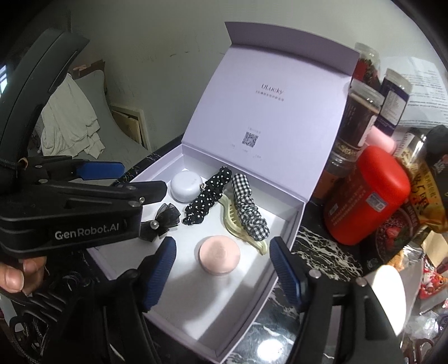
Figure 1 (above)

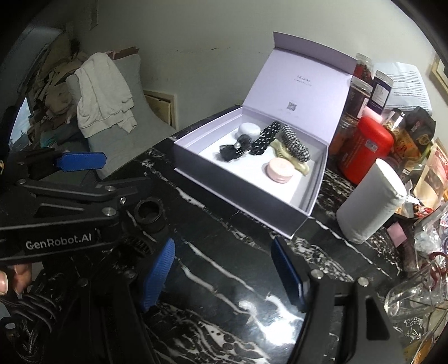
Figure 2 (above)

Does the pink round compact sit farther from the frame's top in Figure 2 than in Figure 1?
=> no
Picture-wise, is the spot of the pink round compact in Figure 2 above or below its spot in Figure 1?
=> above
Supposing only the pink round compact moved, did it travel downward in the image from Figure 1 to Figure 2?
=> no
